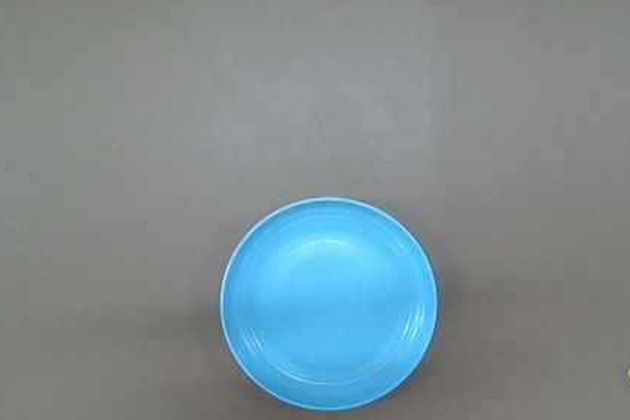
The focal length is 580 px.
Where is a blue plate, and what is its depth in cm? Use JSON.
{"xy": [328, 291], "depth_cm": 54.2}
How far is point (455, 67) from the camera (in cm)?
51.8
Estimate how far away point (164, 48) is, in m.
0.51
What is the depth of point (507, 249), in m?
0.55
